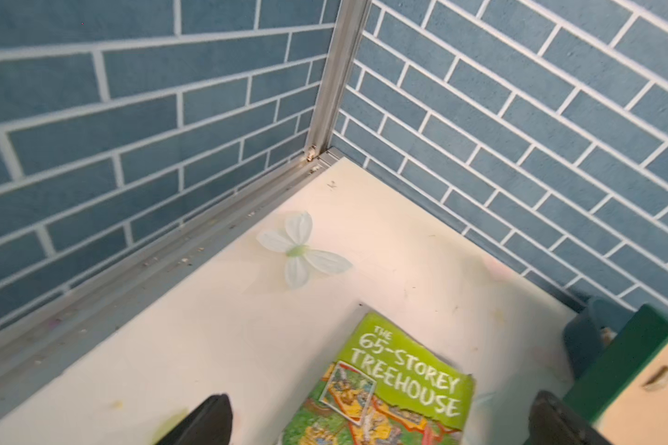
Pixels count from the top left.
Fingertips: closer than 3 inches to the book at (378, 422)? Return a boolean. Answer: false
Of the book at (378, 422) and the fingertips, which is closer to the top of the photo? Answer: the fingertips
